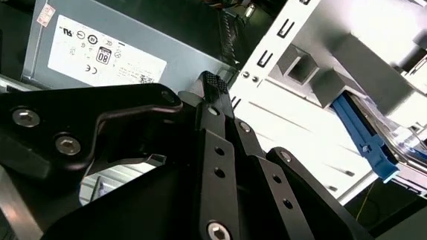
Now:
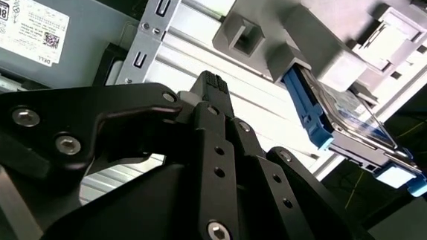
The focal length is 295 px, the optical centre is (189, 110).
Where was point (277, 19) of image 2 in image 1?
[327, 48]
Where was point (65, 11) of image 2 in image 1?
[164, 57]
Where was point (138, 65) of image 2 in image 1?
hidden
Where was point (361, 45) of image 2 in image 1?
[407, 72]
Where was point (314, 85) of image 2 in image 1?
[367, 114]
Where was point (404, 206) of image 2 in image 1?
[417, 212]
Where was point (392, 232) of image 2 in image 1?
[404, 239]
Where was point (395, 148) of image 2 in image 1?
out of view
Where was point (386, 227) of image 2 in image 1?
[398, 235]
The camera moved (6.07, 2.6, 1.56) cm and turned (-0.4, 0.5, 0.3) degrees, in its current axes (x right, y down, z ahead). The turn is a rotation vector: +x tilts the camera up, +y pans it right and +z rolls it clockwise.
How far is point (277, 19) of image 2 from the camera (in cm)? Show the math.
In image 1: (327, 48)
Lens distortion: small
With the camera's turn undone = (327, 48) rotated by (0.4, -0.5, -0.3) degrees = (324, 45)
Parallax in x = 324 - 277 = 47 px
Pixels from centre = 324 - 189 = 135 px
Depth = (focal length * move right - pixels from centre * move ahead) / parallax = (295 * 6.07 - 135 * 1.56) / 47 = (1790.65 - 210.6) / 47 = 1580.05 / 47 = 33.6 cm
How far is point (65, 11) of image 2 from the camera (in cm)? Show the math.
In image 1: (164, 57)
Lens distortion: small
With the camera's turn undone = (164, 57) rotated by (0.4, -0.5, -0.3) degrees = (161, 55)
Parallax in x = 161 - 65 = 96 px
Pixels from centre = 161 - 189 = -28 px
Depth = (focal length * move right - pixels from centre * move ahead) / parallax = (295 * 6.07 - (-28) * 1.56) / 96 = (1790.65 - (-43.68)) / 96 = 1834.33 / 96 = 19.1 cm
